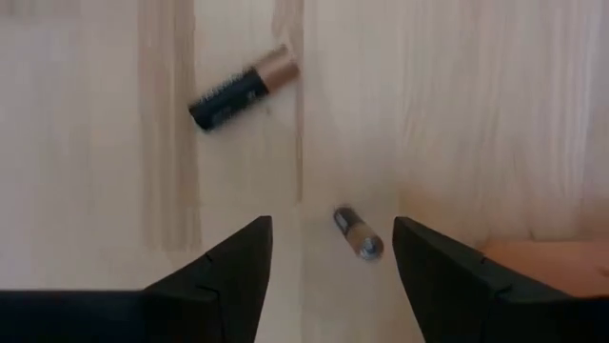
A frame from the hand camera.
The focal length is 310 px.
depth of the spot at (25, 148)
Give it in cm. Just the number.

13.2

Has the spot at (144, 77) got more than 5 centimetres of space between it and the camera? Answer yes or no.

Yes.

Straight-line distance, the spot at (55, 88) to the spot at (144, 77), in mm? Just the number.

37

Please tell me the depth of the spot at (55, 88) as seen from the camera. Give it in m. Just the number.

0.130

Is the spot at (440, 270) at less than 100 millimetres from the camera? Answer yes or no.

Yes.

